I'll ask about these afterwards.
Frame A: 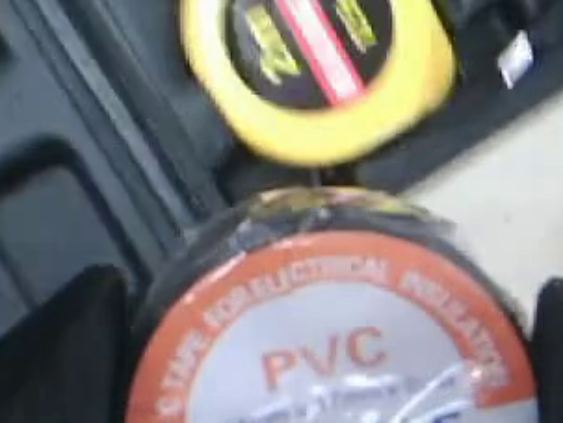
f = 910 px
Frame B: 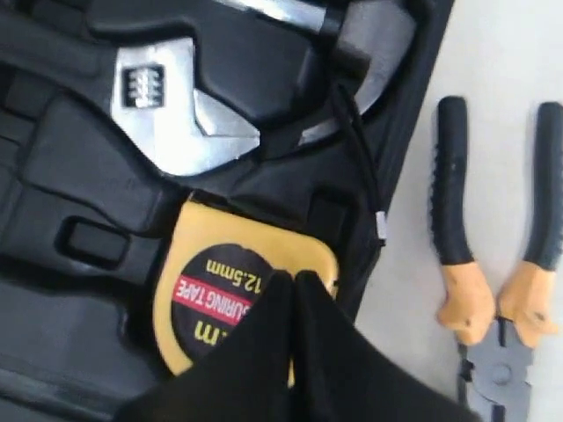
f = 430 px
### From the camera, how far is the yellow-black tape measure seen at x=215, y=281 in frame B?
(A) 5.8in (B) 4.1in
A

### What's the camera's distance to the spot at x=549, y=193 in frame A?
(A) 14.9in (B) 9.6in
B

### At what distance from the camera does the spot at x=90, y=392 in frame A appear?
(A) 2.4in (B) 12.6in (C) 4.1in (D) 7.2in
C

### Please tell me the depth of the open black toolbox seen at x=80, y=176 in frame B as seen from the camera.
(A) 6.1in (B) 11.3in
A

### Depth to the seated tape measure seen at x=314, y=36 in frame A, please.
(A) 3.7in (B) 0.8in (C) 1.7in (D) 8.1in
D

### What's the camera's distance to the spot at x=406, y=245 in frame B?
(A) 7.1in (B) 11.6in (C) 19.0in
A

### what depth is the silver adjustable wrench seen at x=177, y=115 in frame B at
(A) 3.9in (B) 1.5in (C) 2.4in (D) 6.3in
D

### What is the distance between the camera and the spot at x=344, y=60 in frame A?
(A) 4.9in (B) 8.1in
B

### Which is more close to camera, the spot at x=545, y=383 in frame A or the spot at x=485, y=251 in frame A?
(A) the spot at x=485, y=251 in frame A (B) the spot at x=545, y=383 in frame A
B

